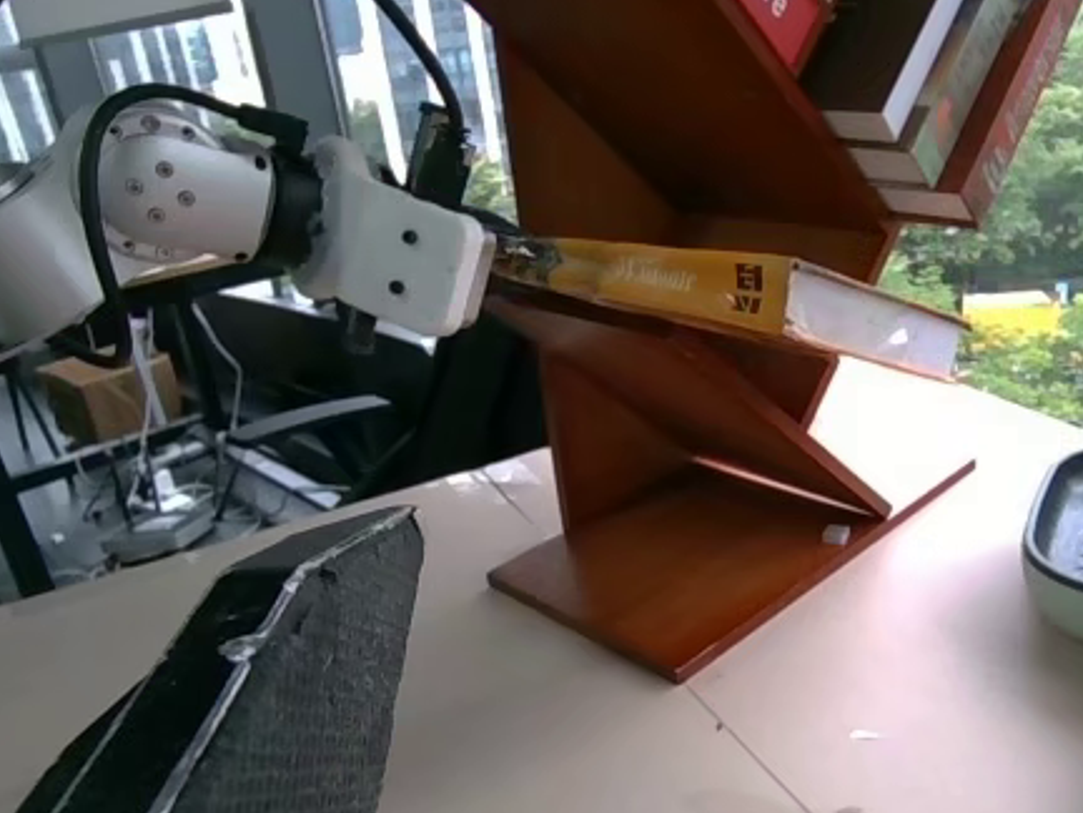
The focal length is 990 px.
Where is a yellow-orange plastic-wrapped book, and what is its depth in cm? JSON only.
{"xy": [733, 292], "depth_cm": 35.3}
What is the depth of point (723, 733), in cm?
43.0
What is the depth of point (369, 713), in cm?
8.6
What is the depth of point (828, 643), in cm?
48.1
